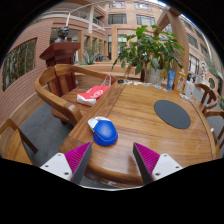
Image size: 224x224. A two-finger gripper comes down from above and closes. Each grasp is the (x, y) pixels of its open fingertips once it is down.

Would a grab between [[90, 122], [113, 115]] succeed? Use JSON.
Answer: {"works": false, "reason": "finger_hits_object"}

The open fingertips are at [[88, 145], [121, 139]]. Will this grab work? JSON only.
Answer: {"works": false, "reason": "slips"}

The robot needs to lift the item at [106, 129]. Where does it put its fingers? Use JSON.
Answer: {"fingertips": [[89, 136], [115, 126]]}

